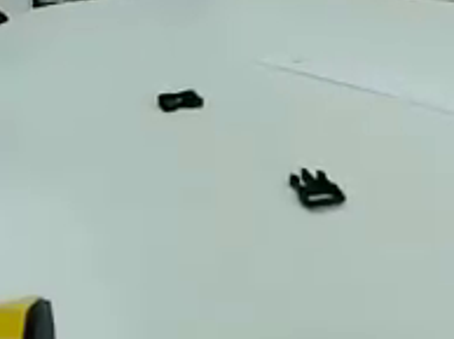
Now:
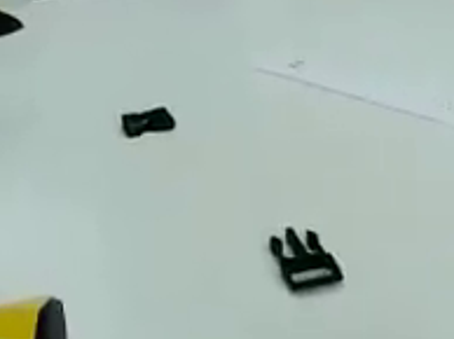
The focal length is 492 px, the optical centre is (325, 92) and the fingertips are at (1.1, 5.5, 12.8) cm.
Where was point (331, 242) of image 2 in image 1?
[340, 188]
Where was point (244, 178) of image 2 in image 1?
[250, 162]
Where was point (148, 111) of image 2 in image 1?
[180, 92]
